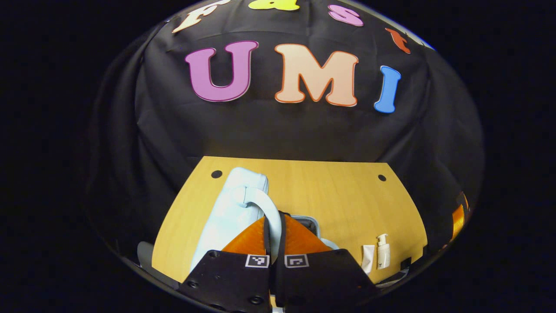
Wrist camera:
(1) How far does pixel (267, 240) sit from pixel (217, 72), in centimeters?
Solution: Close to 59.2 cm.
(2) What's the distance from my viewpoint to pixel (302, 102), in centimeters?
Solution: Looks like 50.9 cm.
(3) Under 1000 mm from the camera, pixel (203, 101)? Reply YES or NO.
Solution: YES
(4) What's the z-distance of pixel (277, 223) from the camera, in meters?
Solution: The depth is 0.119 m.
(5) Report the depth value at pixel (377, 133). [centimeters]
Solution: 59.2 cm or so.
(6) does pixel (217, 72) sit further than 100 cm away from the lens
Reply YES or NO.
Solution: NO
